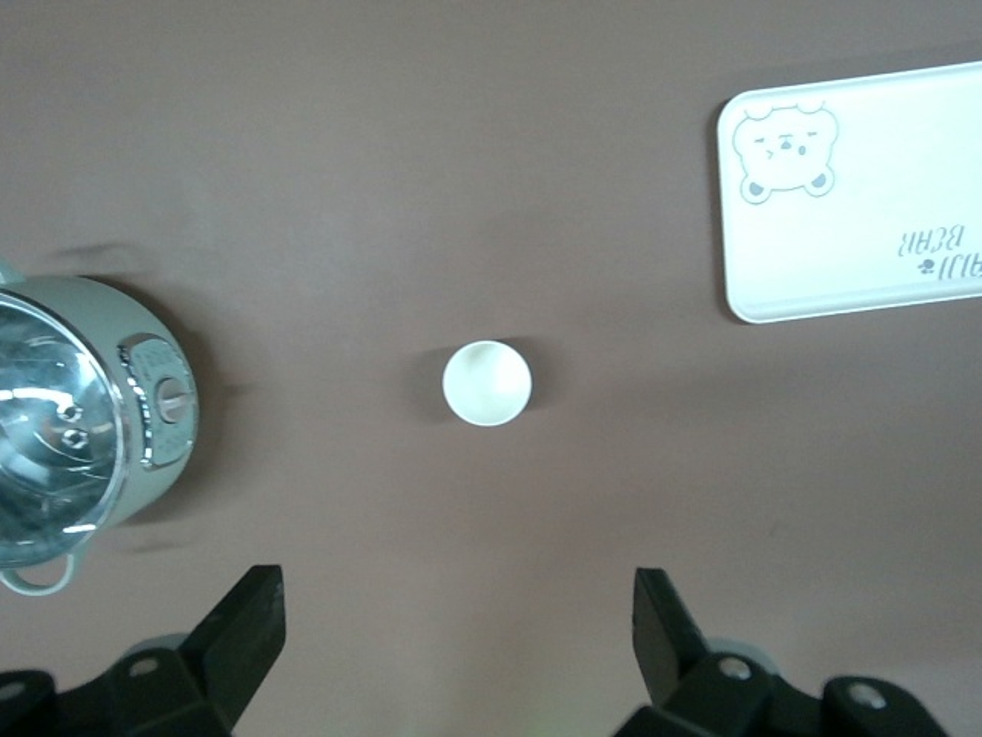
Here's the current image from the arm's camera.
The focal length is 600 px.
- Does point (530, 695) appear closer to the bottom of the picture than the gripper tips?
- Yep.
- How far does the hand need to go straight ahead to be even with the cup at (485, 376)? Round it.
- 41 cm forward.
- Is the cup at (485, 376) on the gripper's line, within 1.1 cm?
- Nope
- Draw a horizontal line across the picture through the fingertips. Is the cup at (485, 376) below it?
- Nope.
